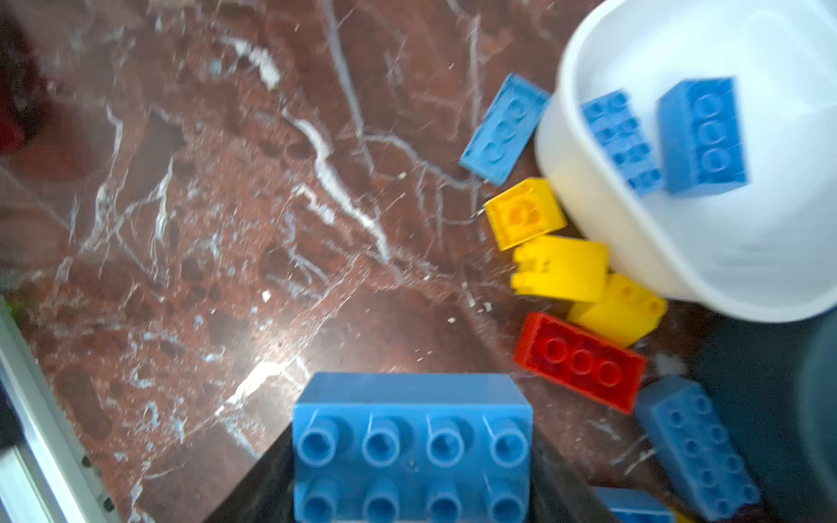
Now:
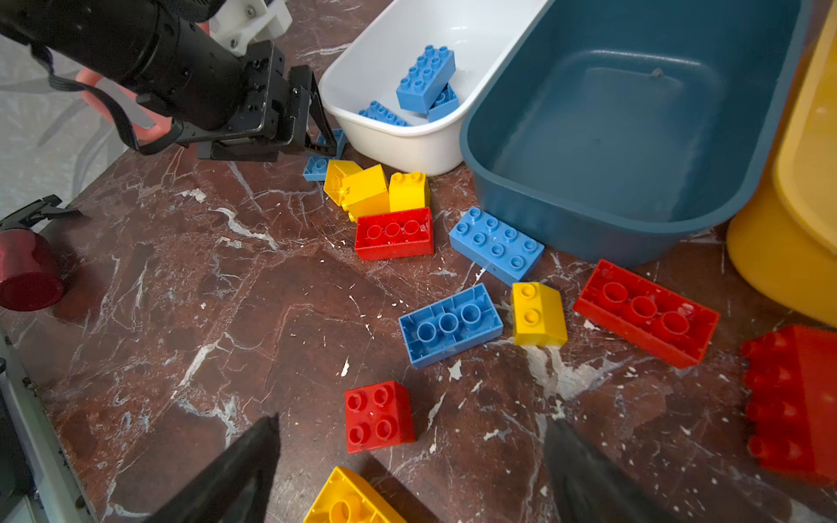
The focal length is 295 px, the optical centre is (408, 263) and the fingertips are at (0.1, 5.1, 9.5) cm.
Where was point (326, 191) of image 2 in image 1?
[487, 207]
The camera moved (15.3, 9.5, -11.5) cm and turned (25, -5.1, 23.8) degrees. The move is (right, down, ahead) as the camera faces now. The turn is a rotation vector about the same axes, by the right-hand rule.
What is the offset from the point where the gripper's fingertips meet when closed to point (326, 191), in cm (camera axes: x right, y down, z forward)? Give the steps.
Match in image 1: (487, 207)
Lens distortion: small
Without the rotation = (487, 207) rotated by (-25, 5.1, -23.8) degrees = (511, 301)
Disparity in x = 511 - 326 = 185 px
Pixels from centre = 511 - 408 = 103 px
Depth = (focal length * move right - pixels from centre * move ahead) / disparity = (295 * 15.3 - 103 * (-11.5)) / 185 = (4513.5 - (-1184.5)) / 185 = 5698 / 185 = 30.8 cm
Right of the camera ≈ -8.6 cm
Down from the camera ≈ -7.0 cm
From the fingertips = (right, down, depth) - fingertips = (-8.6, -7.0, 30.8) - (0.1, 5.1, 9.5) = (-8.7, -12.1, 21.3) cm
Would the fingertips close on that exact spot? no
